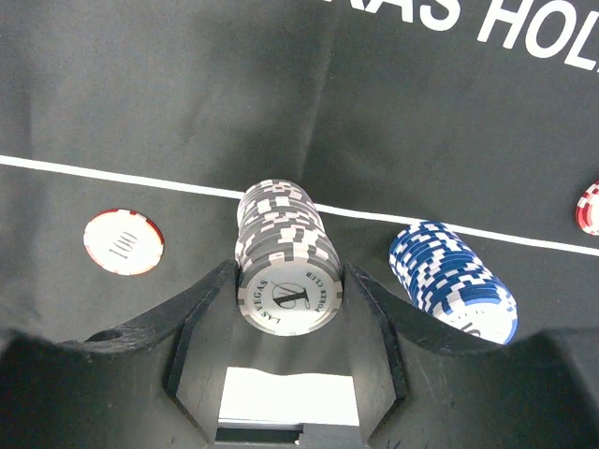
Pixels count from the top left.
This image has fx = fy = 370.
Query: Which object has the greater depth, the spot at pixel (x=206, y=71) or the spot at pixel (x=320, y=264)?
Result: The spot at pixel (x=206, y=71) is further.
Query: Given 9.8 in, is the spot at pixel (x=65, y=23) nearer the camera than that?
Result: Yes
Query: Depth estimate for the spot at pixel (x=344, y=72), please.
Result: Roughly 6.4 in.
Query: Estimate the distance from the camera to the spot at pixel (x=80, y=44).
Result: About 5.9 in.
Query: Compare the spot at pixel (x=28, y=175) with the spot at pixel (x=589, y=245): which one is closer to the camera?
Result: The spot at pixel (x=28, y=175) sits closer.
